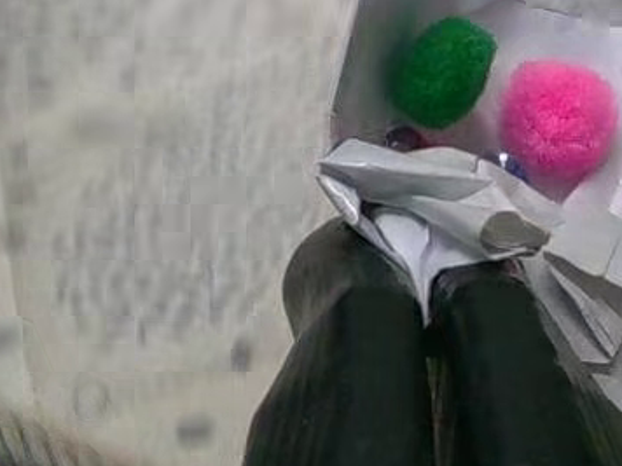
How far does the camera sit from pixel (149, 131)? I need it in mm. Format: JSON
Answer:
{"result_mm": 208}
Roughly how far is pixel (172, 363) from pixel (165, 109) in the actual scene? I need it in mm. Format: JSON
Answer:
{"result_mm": 85}
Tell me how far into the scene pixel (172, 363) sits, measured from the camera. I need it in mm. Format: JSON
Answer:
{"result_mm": 162}
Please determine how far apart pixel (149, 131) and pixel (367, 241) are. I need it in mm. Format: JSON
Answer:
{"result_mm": 135}
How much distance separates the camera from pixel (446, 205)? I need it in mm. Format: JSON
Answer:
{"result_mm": 88}
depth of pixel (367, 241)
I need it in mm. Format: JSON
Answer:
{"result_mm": 88}
